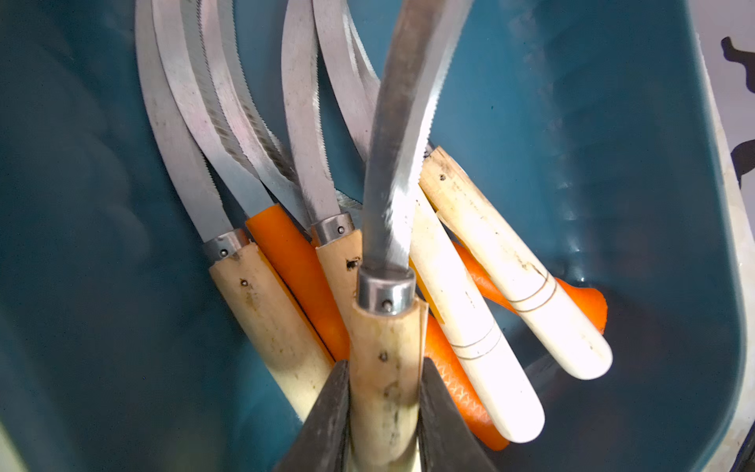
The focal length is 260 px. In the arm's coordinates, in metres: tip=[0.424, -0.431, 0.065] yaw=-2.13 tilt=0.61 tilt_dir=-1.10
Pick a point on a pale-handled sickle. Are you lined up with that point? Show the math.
Pale-handled sickle: at (385, 352)
Going straight down, the gripper lands at: (380, 375)
Error right in the image ≈ -0.009 m
Error up in the image ≈ 0.020 m
Image right, in the arm's axes = (cos(yaw), sin(yaw)) = (cos(-2.13), sin(-2.13)) = (-0.531, -0.848)
Image up, in the arm's axes = (-sin(yaw), cos(yaw)) = (0.848, -0.531)
Move = error right × image right + error up × image up = -0.009 × (-0.531, -0.848) + 0.020 × (0.848, -0.531) = (0.022, -0.003) m
Target = tip + move = (0.424, -0.431) + (0.022, -0.003) = (0.446, -0.434) m
Distance to move = √(0.022² + (-0.003)²) = 0.022 m
Lined up (within 0.02 m)? 0.022 ≥ 0.02, so no
